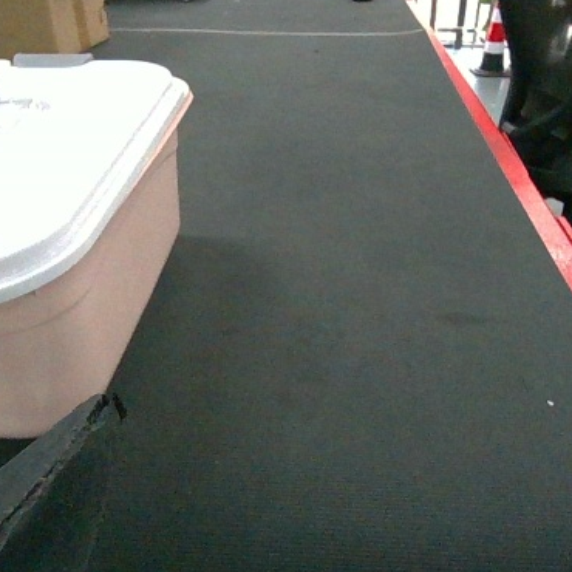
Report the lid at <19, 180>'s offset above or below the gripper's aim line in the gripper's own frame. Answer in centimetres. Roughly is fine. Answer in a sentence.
For the arm to point straight at the lid at <19, 180>, its up/down shift in the end effector's frame is 5 cm down.
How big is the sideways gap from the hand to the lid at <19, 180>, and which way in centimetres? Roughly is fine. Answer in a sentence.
The horizontal offset in the image from the tool tip to the lid at <19, 180> is 17 cm to the left.
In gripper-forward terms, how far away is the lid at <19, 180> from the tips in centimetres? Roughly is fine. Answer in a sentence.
Only counting the approach direction, the lid at <19, 180> is forward of the fingertip plane by 23 cm.
